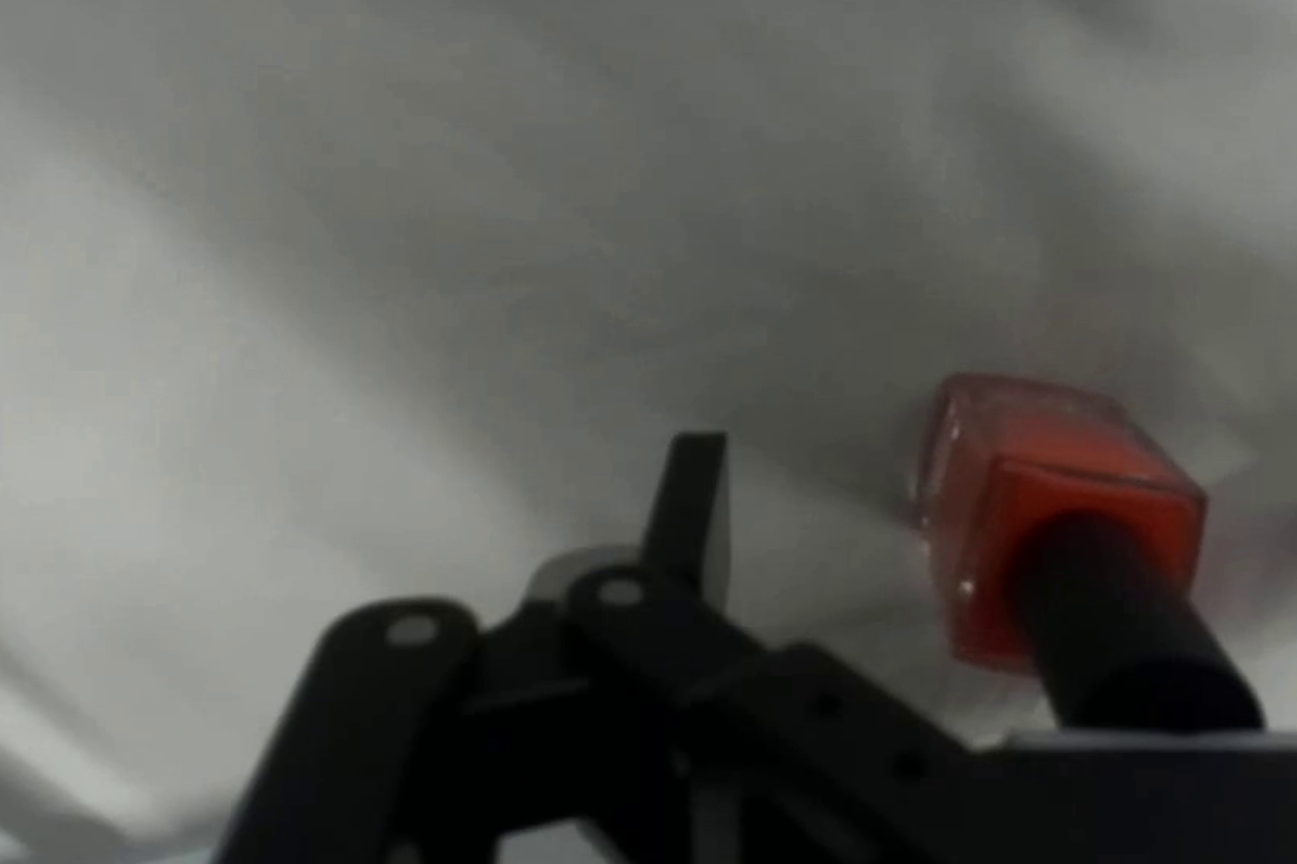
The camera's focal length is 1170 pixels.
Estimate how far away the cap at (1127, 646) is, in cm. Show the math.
Real span ≈ 1.8 cm
Edges: (1049, 701), (1189, 603)
Span in pixels = √((1189 − 1049)² + (701 − 603)²) = 171 px
Distance = focal length × real span ÷ span in pixels = 1170 × 1.8 ÷ 171 = 12.3 cm
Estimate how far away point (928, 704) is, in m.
0.18
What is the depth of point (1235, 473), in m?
0.18
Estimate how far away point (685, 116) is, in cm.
16.7
